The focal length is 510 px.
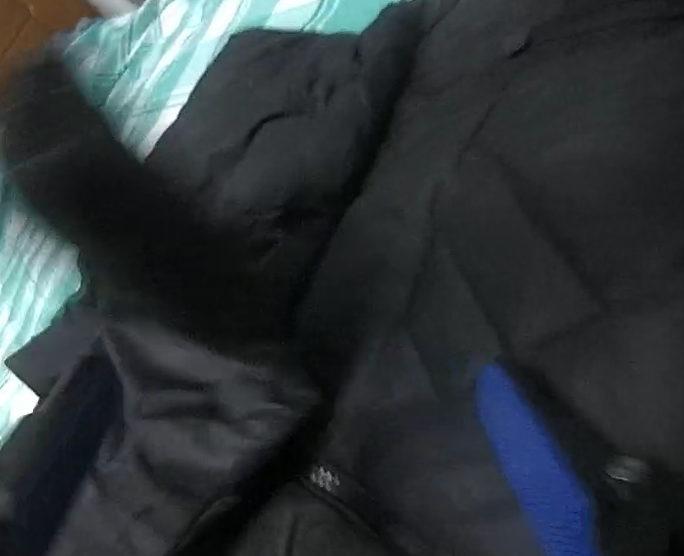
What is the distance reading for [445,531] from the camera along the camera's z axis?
113mm

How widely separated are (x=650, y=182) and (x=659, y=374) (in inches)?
1.93

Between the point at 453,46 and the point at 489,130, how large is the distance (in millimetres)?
79

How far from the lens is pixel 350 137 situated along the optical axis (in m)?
0.223

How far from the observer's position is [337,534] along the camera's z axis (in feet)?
0.447

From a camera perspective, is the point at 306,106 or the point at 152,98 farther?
the point at 152,98

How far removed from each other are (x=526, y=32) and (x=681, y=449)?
0.531ft

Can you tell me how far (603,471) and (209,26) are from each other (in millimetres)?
669

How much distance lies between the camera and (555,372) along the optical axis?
0.359 feet

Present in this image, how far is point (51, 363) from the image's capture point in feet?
1.142

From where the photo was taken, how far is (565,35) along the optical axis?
0.154 metres

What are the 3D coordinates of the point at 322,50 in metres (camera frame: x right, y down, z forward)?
(-0.009, -0.127, 0.265)

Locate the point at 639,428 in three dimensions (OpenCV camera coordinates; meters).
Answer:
(0.061, 0.032, 0.088)

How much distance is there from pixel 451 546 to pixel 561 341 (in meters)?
0.056

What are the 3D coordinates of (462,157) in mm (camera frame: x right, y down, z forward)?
(42, -41, 169)

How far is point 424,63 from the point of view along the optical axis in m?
0.230

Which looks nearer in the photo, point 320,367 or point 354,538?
point 354,538

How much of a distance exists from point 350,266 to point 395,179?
4.1 cm

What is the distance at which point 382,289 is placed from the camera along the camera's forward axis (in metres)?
0.172

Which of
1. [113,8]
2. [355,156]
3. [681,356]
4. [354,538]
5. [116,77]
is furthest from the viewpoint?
[113,8]

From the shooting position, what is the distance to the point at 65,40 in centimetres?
134.3

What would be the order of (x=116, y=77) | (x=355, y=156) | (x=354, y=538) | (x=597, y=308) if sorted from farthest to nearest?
(x=116, y=77) > (x=355, y=156) > (x=354, y=538) > (x=597, y=308)

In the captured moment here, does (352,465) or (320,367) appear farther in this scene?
(320,367)
